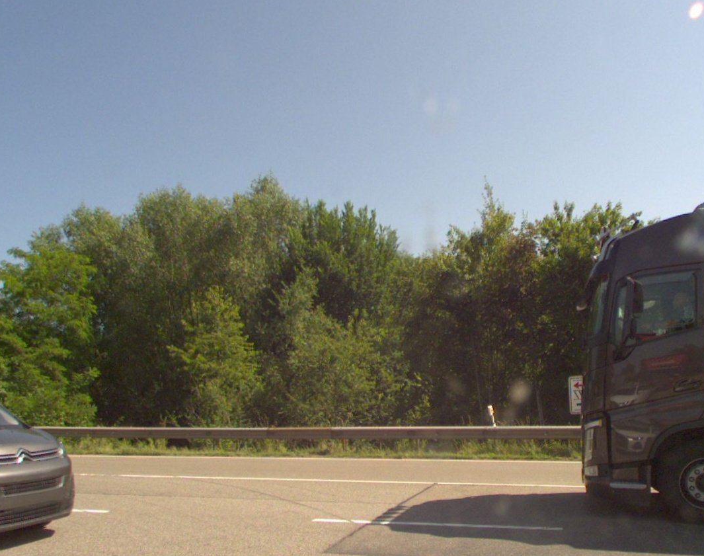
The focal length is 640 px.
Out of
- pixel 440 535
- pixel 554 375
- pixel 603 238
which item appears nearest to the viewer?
pixel 440 535

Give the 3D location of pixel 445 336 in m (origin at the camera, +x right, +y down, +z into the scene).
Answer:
(3.07, 1.88, 20.49)

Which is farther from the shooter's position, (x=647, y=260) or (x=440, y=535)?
(x=647, y=260)

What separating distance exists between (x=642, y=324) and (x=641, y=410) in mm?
1085

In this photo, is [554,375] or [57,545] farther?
[554,375]

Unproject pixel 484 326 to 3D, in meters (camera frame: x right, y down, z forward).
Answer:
(4.32, 1.57, 20.47)

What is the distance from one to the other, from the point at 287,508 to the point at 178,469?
6188 millimetres

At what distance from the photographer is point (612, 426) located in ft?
24.2

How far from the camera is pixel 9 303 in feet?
110

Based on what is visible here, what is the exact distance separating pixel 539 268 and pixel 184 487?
1174 centimetres

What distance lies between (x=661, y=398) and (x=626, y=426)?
51 cm

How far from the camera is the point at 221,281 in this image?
36.3 metres

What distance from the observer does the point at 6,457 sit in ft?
24.9

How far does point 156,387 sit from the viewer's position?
36.6m

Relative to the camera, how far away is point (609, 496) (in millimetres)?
7307

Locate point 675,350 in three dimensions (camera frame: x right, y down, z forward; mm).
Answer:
(3808, 833, 7289)

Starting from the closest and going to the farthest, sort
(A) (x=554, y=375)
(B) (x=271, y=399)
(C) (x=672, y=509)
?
(C) (x=672, y=509) → (A) (x=554, y=375) → (B) (x=271, y=399)

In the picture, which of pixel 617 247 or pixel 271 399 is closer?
pixel 617 247

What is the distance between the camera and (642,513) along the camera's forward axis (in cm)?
737

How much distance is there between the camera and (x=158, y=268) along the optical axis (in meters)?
36.1

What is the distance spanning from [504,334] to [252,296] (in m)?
22.4

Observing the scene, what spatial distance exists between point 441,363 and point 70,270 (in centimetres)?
2157

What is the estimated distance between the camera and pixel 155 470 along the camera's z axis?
542 inches
